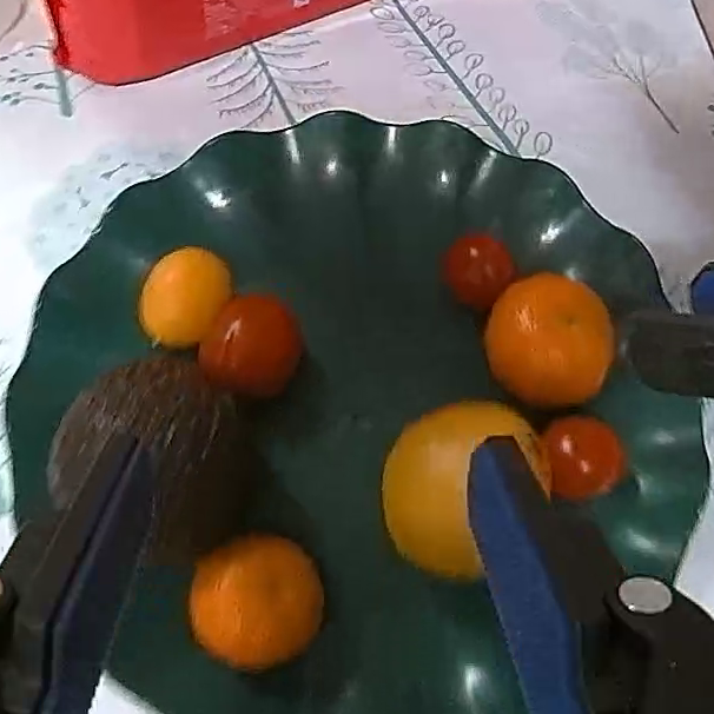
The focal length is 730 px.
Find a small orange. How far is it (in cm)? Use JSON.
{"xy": [256, 602], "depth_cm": 18.6}
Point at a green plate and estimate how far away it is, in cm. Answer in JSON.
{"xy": [335, 213], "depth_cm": 29.0}
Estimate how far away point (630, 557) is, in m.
0.207
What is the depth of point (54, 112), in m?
0.341
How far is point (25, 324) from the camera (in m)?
0.279
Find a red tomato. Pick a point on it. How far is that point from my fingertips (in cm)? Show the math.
Where the fingertips would meet: pixel (299, 459), depth ≈ 13.1 cm
Red tomato: pixel (249, 352), depth ≈ 23.5 cm
Ahead = object depth - fingertip depth = 23.5 - 13.1 = 10.4 cm
Right of the fingertips ≈ -1.7 cm
Down from the fingertips ≈ -0.8 cm
Straight-line distance = √(ahead² + right² + down²) = √(10.4² + (-1.7)² + (-0.8)²) = 10.6 cm
